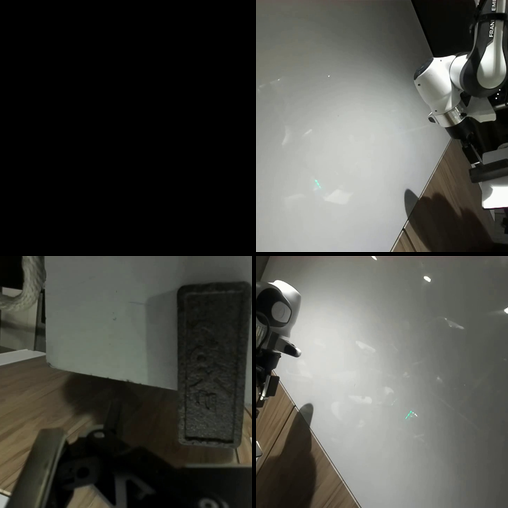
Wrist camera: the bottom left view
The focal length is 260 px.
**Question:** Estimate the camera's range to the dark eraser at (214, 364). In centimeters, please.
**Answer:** 18.1

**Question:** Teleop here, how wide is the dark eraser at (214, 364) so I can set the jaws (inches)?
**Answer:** 1.9

